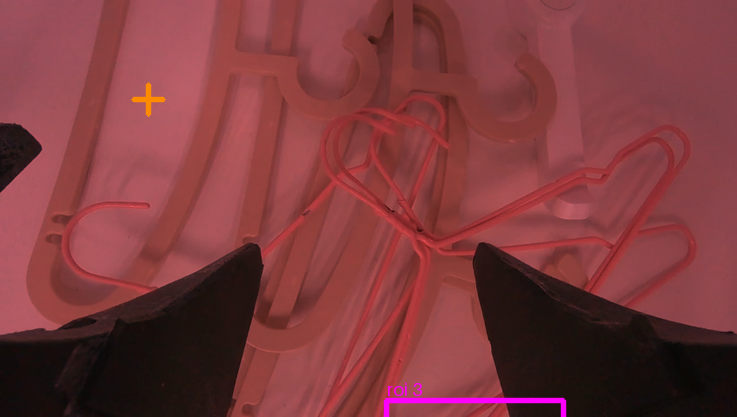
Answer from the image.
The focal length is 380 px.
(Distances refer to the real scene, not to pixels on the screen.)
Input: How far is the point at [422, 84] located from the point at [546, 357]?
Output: The vector from the point at [422, 84] to the point at [546, 357] has a length of 24.7 centimeters.
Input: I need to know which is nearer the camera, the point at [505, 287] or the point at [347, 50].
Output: In this photo, of the point at [505, 287] and the point at [347, 50], the one closer to the camera is the point at [505, 287].
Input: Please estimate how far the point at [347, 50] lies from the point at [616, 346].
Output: A string stretched from the point at [347, 50] to the point at [616, 346] would measure 30.2 centimeters.
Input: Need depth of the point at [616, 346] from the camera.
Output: Measured from the camera, the point at [616, 346] is 6.4 centimeters away.
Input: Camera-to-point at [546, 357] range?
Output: The point at [546, 357] appears at a camera distance of 8.8 centimeters.
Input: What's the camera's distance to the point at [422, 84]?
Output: The camera is separated from the point at [422, 84] by 29.6 centimeters.
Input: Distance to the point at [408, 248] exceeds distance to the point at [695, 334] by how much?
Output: Subtracting the depth of the point at [695, 334] from that of the point at [408, 248] gives 22.8 centimeters.
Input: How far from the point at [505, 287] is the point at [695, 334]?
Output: The point at [695, 334] and the point at [505, 287] are 5.2 centimeters apart.
